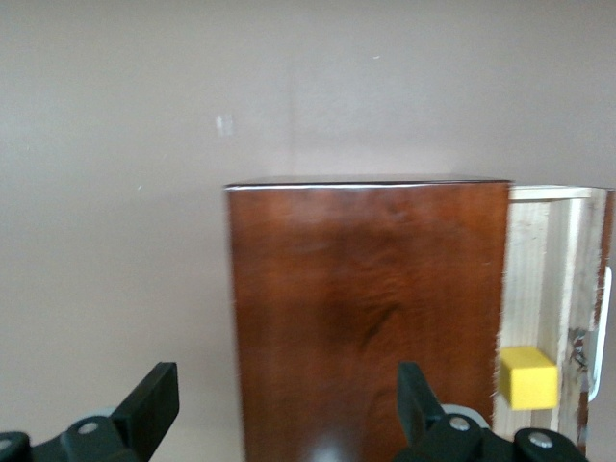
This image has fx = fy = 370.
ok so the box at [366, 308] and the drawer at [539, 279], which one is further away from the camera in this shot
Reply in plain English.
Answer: The more distant is the drawer.
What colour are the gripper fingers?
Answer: black
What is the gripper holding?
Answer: nothing
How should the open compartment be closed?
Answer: Push it gently by its front, keeping the gripper fingers clear of the gap.
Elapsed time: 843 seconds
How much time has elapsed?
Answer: 843 seconds have elapsed.
